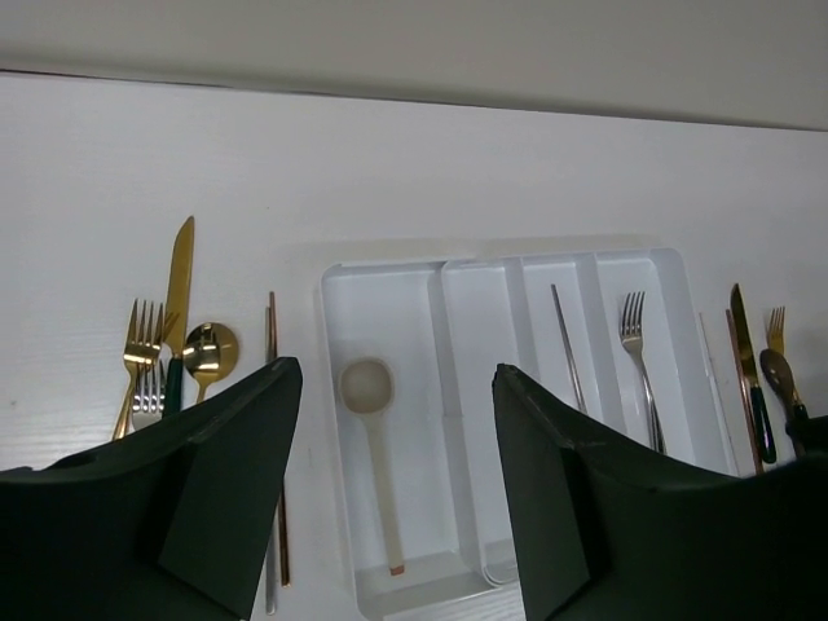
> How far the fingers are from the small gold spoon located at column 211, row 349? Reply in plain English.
It measures 11.2 in.
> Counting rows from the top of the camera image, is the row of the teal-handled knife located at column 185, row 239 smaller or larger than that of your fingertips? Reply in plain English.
The row number is smaller for the teal-handled knife located at column 185, row 239.
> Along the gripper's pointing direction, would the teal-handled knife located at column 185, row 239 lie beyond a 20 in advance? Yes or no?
No.
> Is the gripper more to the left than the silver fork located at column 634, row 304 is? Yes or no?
Yes.
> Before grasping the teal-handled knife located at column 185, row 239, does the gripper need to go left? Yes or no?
Yes.
